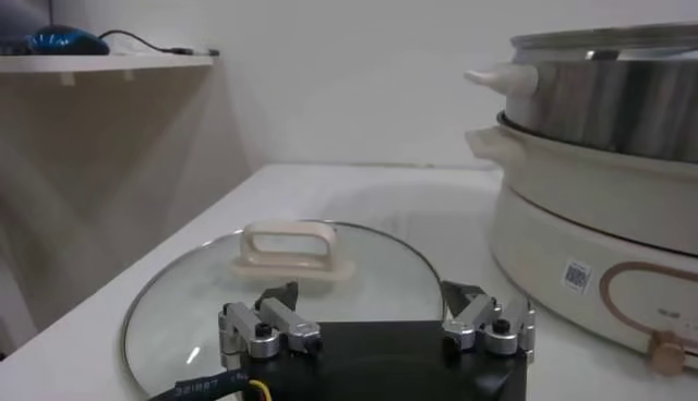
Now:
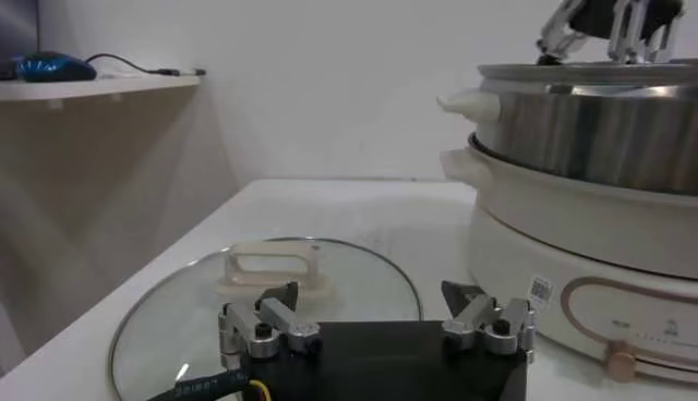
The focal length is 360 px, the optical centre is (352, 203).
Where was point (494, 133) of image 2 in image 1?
[528, 108]
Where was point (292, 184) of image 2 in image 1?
[306, 168]
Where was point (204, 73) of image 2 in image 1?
[218, 54]
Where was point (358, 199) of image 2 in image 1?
[374, 184]
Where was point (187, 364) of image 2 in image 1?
[198, 348]
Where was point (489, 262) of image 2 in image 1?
[517, 246]
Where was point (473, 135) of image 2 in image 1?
[503, 113]
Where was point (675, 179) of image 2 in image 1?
out of view
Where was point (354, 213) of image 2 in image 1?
[371, 197]
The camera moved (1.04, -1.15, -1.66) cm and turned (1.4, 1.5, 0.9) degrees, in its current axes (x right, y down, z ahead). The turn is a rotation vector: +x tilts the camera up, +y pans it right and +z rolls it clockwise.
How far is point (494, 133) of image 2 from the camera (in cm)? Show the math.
In image 1: (528, 108)
Lens distortion: small
Without the rotation = (528, 108) rotated by (-1.4, -1.5, -0.9) degrees = (514, 116)
Shift in x = 514 - 494 = 20 px
Pixels from centre = 514 - 352 = 162 px
Depth = (focal length · move right - pixels from centre · move ahead) / shift = (360 · 1.04 - 162 · (-1.66)) / 20 = (374.4 - (-268.92)) / 20 = 643.32 / 20 = 32.2 cm
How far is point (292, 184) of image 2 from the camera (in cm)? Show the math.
In image 1: (306, 168)
Lens distortion: small
Without the rotation = (306, 168) rotated by (-1.4, -1.5, -0.9) degrees = (296, 178)
Shift in y = 178 - 184 = -6 px, too small to triangulate
Depth ≈ 72.4 cm
